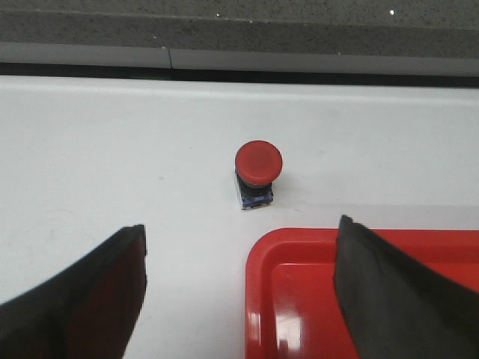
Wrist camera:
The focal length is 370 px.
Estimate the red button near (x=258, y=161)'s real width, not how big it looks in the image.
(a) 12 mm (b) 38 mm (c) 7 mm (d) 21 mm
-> (b) 38 mm
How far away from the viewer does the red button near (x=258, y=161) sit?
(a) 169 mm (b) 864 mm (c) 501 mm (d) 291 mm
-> (d) 291 mm
